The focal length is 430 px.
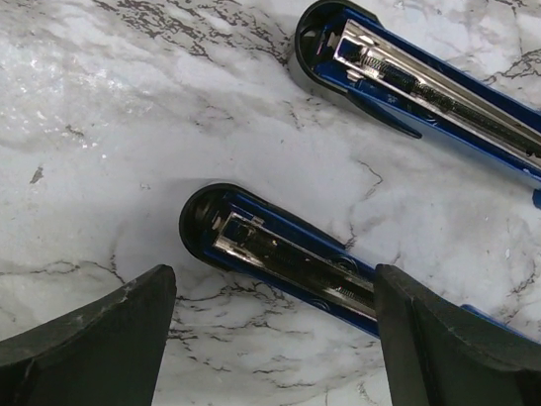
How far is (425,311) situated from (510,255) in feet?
0.434

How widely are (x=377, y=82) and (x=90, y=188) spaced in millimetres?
105

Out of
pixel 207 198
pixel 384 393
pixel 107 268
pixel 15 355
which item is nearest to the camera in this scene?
pixel 15 355

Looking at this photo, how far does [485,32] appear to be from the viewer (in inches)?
6.87

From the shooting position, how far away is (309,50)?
13.7cm

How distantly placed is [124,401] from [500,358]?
84 millimetres

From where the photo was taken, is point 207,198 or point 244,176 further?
point 244,176

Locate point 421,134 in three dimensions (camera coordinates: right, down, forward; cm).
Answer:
(6.0, -2.7, 16.6)

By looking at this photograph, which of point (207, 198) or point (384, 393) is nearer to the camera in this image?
point (207, 198)

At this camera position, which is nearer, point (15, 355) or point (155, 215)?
point (15, 355)

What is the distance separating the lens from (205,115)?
157 millimetres

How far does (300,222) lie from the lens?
165 mm

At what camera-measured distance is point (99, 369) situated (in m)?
0.090

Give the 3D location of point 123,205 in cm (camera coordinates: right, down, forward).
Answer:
(-5.3, 0.1, 15.7)

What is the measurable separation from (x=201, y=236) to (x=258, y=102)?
55 mm

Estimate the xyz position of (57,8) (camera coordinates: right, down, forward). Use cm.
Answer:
(-6.7, -6.2, 14.2)

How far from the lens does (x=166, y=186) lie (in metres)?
0.159

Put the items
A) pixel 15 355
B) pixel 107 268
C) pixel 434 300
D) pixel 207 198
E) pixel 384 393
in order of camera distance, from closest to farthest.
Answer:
pixel 15 355, pixel 434 300, pixel 207 198, pixel 107 268, pixel 384 393

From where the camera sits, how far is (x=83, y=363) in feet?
0.272

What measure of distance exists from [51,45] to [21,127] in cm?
2.8

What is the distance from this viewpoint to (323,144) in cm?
16.9

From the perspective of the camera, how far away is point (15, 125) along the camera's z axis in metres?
0.145

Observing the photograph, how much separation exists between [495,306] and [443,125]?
106mm
